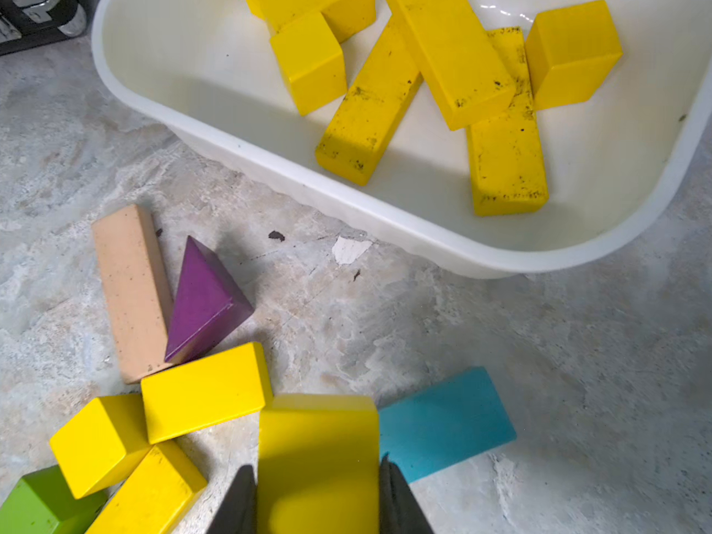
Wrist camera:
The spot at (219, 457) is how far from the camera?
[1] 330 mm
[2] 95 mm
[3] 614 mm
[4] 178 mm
4
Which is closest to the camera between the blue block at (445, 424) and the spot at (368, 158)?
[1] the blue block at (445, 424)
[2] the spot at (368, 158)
1
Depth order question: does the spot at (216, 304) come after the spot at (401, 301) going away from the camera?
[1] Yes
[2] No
2
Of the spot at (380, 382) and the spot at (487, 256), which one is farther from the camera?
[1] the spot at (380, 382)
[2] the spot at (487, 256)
1
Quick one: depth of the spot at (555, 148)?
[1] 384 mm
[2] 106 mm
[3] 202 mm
3
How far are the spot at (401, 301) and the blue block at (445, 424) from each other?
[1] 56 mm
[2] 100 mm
1
